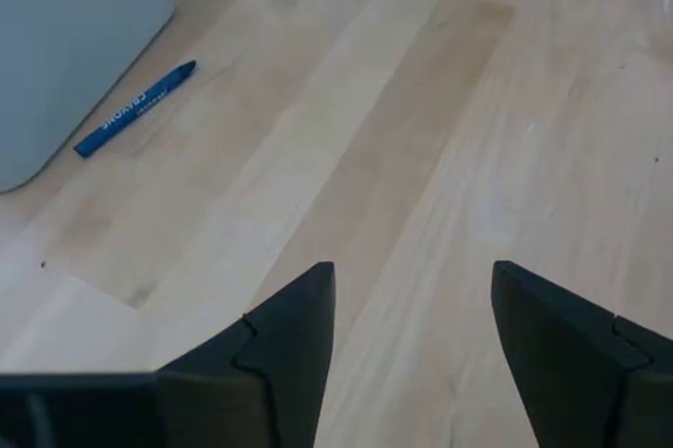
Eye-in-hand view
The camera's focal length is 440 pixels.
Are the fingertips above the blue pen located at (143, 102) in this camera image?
no
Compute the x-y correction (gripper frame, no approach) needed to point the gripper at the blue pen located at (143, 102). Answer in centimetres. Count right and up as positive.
[-15.0, 2.4]
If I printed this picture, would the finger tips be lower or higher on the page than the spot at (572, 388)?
higher
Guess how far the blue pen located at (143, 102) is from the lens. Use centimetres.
26.3
